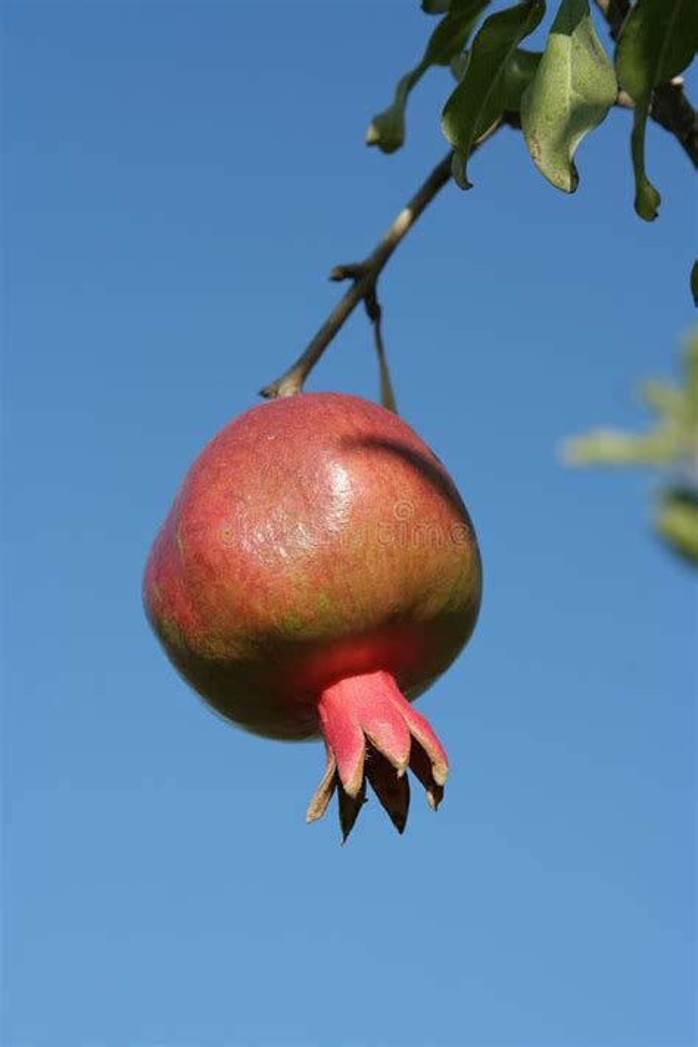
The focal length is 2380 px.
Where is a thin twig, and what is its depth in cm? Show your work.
Pixel: (362, 280)
Opposite edges: (277, 395), (498, 124)
Size in the image = √((498 - 277)² + (395 - 124)²) = 350 px
Real size ≈ 9.5 cm
Distance = focal length · real size / size in the image = 2380 · 9.5 / 350 = 64.6 cm
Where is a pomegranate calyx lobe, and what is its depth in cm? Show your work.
Pixel: (374, 750)
Opposite edges: (362, 673), (399, 832)
Size in the image = √((399 - 362)² + (832 - 673)²) = 163 px
Real size ≈ 3.9 cm
Distance = focal length · real size / size in the image = 2380 · 3.9 / 163 = 56.9 cm
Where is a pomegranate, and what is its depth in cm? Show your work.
Pixel: (321, 588)
Opposite edges: (277, 402), (401, 831)
Size in the image = √((401 - 277)² + (831 - 402)²) = 447 px
Real size ≈ 10.6 cm
Distance = focal length · real size / size in the image = 2380 · 10.6 / 447 = 56.4 cm
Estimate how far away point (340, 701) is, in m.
0.574
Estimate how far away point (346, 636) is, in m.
0.563
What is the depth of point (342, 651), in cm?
56.6
